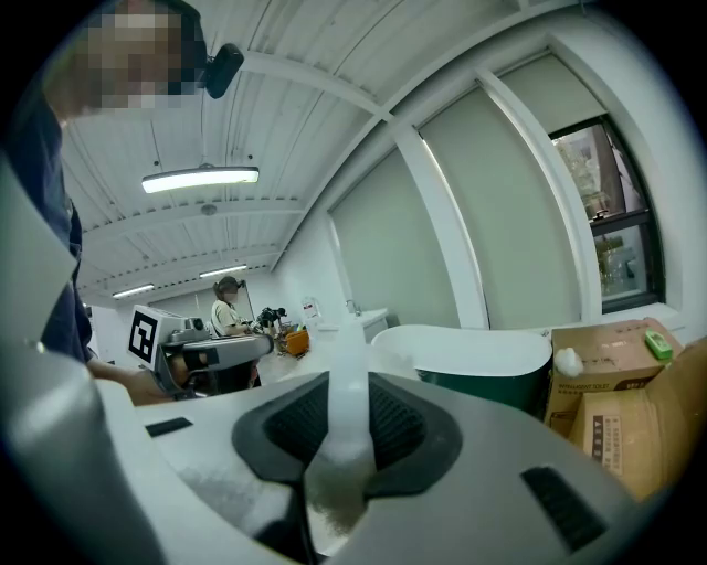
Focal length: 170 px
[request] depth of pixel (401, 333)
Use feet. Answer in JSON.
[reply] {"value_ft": 5.0}
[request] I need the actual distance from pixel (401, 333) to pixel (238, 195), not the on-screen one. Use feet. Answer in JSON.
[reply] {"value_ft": 8.7}
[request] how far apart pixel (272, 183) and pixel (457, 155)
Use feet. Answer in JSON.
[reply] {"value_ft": 7.1}
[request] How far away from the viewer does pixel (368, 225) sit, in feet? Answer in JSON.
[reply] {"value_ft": 6.5}
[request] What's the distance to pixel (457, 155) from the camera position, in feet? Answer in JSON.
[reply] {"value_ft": 3.5}
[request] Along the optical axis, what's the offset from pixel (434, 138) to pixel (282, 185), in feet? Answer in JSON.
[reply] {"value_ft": 2.8}
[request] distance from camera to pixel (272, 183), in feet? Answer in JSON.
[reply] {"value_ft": 6.2}
